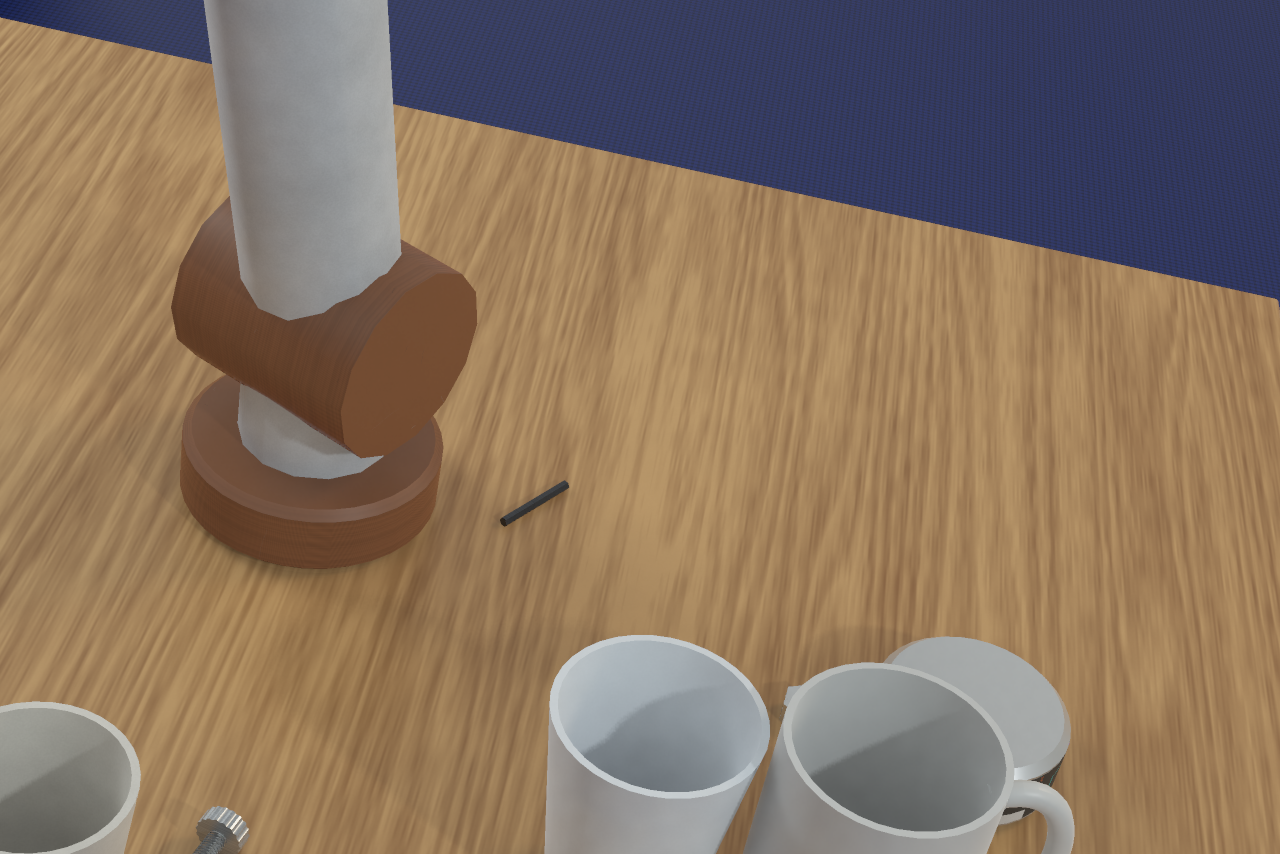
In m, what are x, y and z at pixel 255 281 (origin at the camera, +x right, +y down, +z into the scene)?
(-0.158, -0.060, 0.887)

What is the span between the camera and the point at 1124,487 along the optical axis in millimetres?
1105

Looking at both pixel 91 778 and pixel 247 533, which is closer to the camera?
pixel 91 778

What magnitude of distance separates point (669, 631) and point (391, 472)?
0.143m

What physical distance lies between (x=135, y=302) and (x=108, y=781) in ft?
1.243

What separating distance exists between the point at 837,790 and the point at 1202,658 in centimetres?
25.5

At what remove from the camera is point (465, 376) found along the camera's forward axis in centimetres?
108.4

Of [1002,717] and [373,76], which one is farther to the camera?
[1002,717]

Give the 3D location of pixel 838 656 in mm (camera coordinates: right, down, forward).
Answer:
(89, 103, 969)

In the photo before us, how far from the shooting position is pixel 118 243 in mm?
1123

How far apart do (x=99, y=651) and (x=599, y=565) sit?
0.749 feet

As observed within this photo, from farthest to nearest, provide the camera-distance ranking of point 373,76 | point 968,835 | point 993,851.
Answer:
point 993,851 > point 373,76 > point 968,835

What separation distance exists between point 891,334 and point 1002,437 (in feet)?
0.311

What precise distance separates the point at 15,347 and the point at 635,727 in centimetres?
39.8

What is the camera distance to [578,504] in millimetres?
1021

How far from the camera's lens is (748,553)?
39.94 inches

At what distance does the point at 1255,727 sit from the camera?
0.980 metres

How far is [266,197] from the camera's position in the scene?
0.845 meters

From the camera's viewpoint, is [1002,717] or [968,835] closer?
[968,835]

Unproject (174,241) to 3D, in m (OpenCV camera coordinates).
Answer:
(-0.244, -0.097, 1.132)

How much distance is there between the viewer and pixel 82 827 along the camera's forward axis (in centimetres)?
78.2

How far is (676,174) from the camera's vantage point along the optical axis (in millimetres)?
1271

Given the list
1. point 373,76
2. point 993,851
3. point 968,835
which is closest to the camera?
point 968,835
